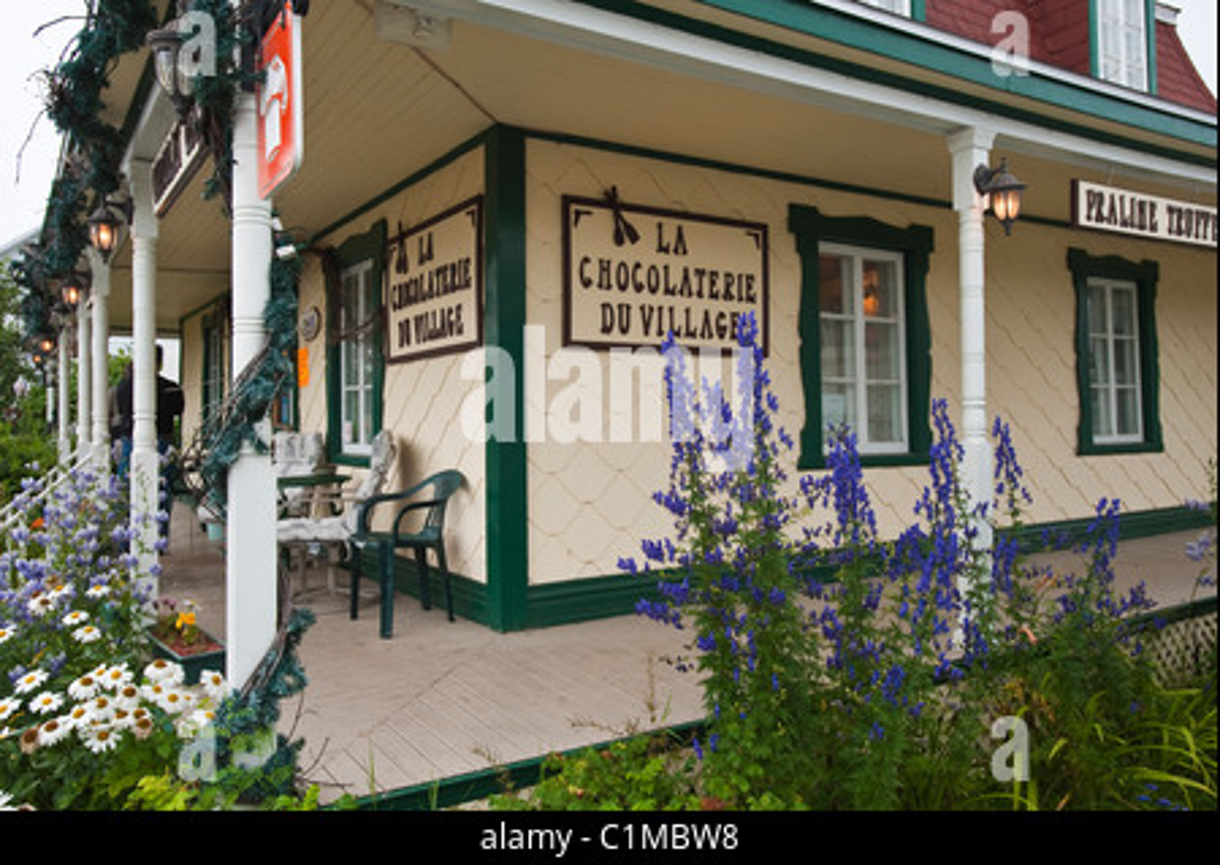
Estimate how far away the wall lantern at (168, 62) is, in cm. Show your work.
Edges: (174, 19), (183, 117)
True size ≈ 30.4 cm
Size in pixels = √((183 - 174)² + (117 - 19)²) = 98 px
Focal length ≈ 840 px
Distance = focal length × true size / size in pixels = 840 × 30.4 / 98 = 260.6 cm
